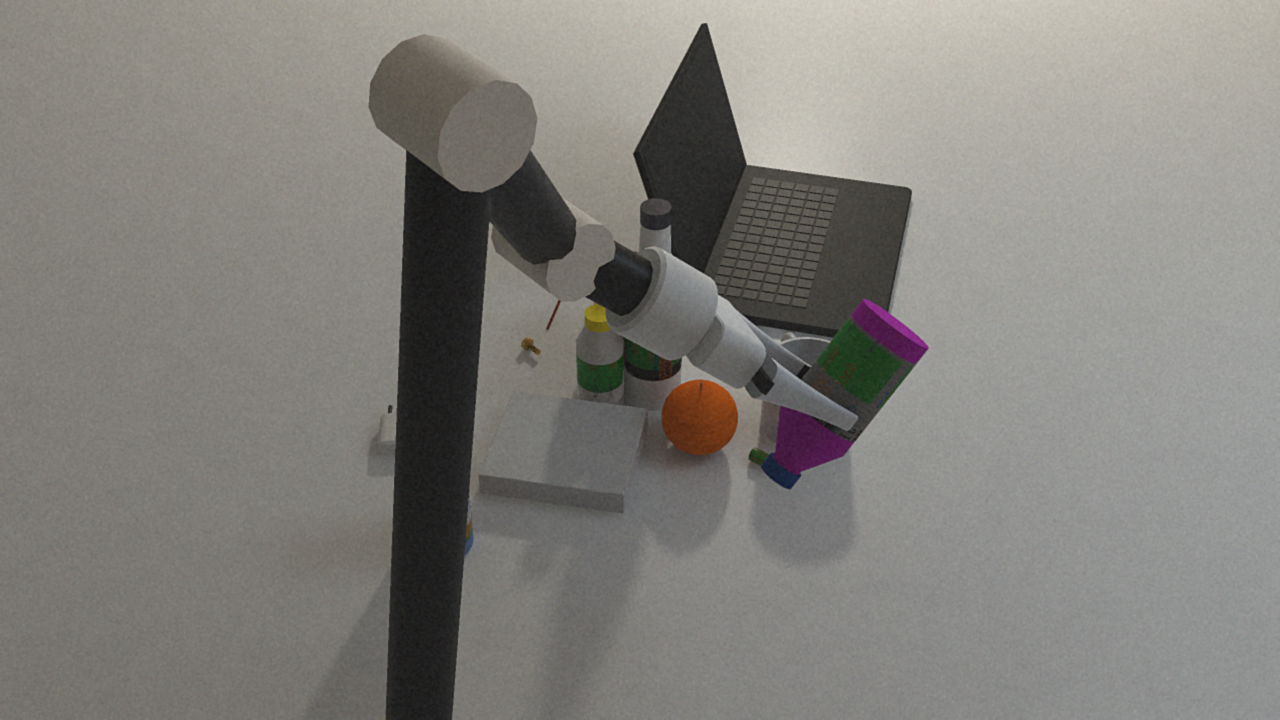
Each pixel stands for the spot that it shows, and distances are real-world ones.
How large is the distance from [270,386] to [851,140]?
866mm

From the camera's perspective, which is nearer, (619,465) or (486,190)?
(486,190)

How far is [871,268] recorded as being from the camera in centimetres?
161.1

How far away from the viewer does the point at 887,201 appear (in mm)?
1728

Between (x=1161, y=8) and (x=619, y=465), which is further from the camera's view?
(x=1161, y=8)

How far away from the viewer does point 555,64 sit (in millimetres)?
2042

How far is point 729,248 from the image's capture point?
1.642 metres

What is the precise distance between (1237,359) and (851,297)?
425mm

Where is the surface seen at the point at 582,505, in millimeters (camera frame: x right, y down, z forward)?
(-55, 139, 1310)

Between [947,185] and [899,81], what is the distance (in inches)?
11.48

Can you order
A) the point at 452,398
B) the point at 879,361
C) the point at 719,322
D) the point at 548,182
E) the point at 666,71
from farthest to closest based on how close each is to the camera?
1. the point at 666,71
2. the point at 879,361
3. the point at 719,322
4. the point at 548,182
5. the point at 452,398

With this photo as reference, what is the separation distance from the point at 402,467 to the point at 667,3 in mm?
1582

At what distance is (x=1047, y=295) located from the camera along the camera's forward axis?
62.70 inches

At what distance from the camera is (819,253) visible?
1.635 meters

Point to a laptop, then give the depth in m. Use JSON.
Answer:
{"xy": [765, 215], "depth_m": 1.698}

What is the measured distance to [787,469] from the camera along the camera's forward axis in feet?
3.501

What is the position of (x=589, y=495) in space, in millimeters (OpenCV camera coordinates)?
(-48, 129, 1300)

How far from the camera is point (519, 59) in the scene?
6.739 ft
